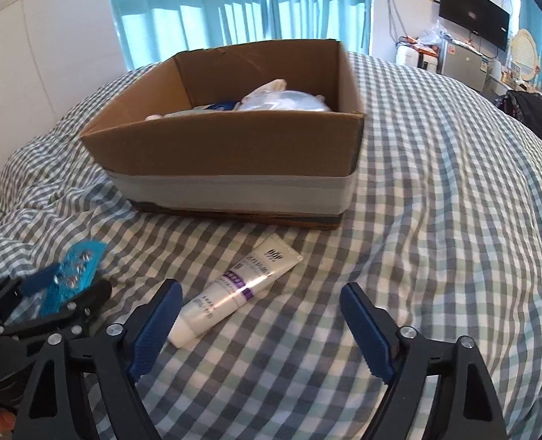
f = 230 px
closest between the cardboard box at pixel (232, 155) and the checked bedspread at pixel (432, 231): The cardboard box.
closest between point (111, 59) and point (299, 152): Point (299, 152).
closest between point (92, 339) and point (97, 292): Point (92, 339).
